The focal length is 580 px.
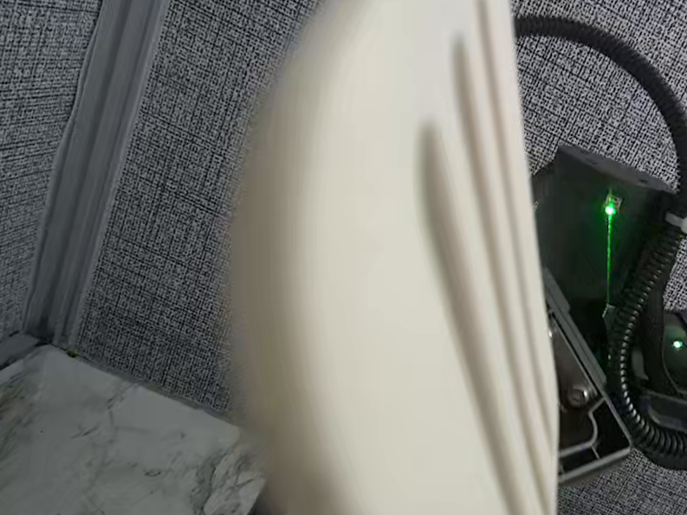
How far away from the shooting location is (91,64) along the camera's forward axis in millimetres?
622

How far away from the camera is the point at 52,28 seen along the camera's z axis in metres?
0.566

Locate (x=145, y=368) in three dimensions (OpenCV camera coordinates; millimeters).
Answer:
(-200, 111, 732)

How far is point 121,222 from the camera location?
689mm

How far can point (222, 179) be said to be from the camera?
0.648 m

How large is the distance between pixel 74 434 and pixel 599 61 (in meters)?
0.563

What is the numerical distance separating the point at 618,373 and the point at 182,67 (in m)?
0.524

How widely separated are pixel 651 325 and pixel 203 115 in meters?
0.505

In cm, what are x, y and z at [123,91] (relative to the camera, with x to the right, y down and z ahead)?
(-19.5, -15.0, 63.0)

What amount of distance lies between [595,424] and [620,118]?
1.249ft

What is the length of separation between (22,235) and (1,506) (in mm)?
240

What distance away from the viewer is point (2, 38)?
52.9 cm

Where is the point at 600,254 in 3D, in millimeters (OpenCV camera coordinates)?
(112, 0, 235)

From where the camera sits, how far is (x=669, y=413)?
0.238 meters

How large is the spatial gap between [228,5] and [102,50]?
11.7 centimetres

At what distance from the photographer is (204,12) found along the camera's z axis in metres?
0.606

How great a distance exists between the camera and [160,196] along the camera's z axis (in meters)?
0.670

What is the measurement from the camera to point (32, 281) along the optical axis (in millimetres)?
704
